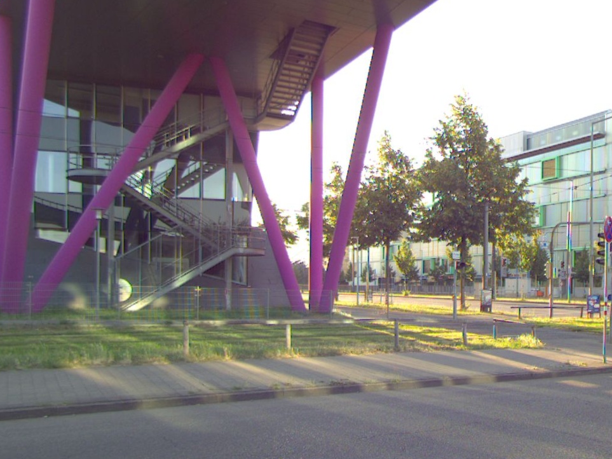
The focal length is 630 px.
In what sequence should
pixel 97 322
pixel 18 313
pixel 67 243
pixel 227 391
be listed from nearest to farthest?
1. pixel 227 391
2. pixel 97 322
3. pixel 18 313
4. pixel 67 243

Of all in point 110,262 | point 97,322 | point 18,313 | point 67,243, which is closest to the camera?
point 97,322

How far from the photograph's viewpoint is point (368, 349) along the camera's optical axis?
1379cm

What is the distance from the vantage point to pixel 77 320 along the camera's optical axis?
73.8ft

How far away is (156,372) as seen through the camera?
10.9m

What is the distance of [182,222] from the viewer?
110 ft

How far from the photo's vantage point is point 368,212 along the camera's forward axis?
4794cm

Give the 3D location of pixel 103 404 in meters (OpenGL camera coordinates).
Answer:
(-2.62, -2.24, -8.80)

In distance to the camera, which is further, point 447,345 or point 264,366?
point 447,345

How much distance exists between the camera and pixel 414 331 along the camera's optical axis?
64.0 ft

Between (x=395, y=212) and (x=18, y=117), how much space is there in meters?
29.0

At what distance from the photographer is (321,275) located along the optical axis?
31404 millimetres

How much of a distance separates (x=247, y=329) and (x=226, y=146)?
52.6 ft

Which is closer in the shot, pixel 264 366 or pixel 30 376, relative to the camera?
pixel 30 376

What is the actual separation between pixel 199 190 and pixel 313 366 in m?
27.0

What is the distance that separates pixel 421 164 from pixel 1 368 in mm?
32247

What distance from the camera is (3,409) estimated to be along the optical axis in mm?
8378

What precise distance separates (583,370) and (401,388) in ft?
14.9

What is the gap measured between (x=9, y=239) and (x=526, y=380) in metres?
21.8

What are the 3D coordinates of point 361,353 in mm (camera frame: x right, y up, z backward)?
(1186, -2519, -13127)

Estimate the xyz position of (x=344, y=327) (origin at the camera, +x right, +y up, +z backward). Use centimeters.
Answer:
(131, -318, -2109)

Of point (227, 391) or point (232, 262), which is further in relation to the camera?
point (232, 262)

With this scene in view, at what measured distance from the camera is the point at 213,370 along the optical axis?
1109cm
